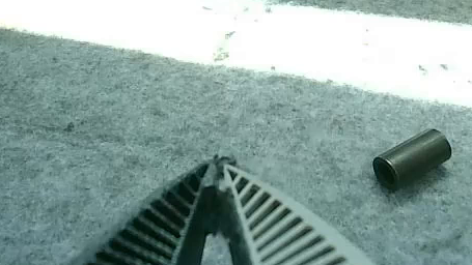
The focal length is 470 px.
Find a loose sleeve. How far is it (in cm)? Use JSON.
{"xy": [412, 160], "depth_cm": 22.0}
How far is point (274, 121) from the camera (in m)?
0.253
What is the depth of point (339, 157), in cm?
23.8
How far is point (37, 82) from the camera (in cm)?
27.2
